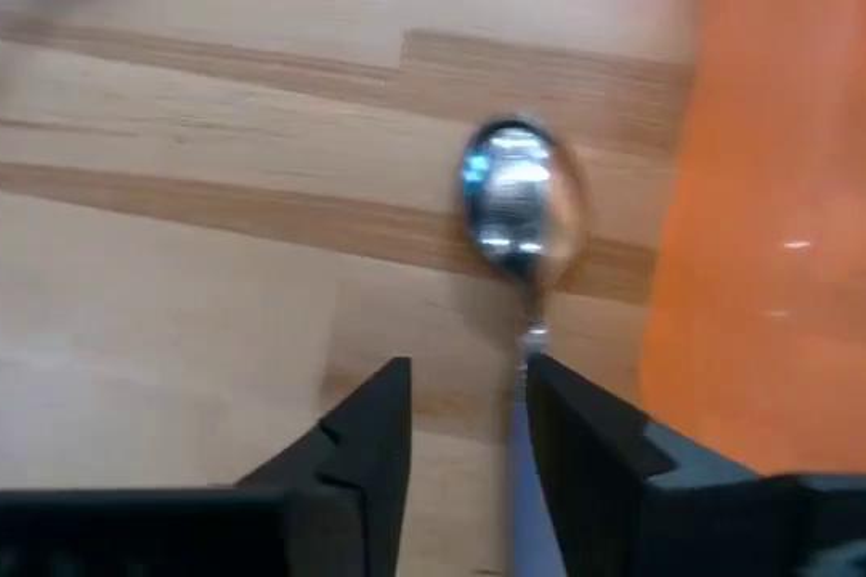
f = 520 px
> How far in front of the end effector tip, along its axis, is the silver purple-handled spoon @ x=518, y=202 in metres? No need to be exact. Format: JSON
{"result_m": 0.04}
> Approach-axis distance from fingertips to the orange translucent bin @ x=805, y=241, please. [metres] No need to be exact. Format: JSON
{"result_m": 0.05}
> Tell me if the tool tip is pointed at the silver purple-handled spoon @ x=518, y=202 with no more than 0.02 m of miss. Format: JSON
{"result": false}
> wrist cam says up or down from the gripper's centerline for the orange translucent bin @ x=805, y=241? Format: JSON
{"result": "up"}
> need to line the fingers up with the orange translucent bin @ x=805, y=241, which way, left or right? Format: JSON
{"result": "right"}
